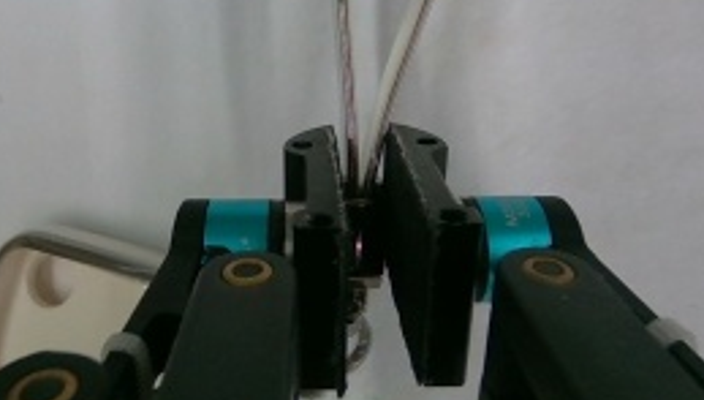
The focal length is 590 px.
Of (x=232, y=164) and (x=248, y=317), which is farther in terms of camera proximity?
(x=232, y=164)

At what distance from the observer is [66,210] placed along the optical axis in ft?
0.458

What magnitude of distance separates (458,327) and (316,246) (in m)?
0.022

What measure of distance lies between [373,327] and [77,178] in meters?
0.080

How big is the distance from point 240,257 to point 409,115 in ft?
0.200

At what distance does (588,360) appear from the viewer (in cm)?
6.1

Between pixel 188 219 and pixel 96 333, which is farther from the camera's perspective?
pixel 96 333

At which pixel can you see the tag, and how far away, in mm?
(61, 292), 136 mm

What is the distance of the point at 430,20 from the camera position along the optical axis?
129mm

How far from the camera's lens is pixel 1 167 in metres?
0.141

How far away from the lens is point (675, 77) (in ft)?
0.409

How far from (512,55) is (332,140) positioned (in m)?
0.047

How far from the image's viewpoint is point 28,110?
0.139 meters

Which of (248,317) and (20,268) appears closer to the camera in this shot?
(248,317)

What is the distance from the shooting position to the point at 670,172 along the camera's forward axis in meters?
0.124

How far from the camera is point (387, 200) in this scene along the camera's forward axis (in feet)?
0.346

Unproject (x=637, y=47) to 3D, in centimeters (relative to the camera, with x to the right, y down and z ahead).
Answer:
(5.9, -3.2, 12.5)

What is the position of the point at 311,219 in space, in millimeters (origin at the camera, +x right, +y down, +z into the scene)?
(-6, 2, 81)
